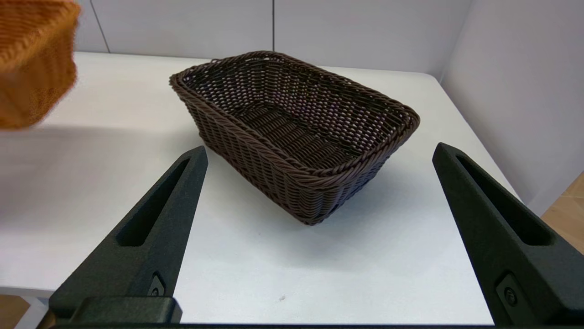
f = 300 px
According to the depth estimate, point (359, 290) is 305 mm from the camera.
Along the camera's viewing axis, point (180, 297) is 288 mm out.
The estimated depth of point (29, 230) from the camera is 335 mm.
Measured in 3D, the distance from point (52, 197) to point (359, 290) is 402 mm.
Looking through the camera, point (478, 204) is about 95 mm away.
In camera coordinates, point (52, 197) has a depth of 377 mm.
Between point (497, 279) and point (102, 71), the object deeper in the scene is point (102, 71).
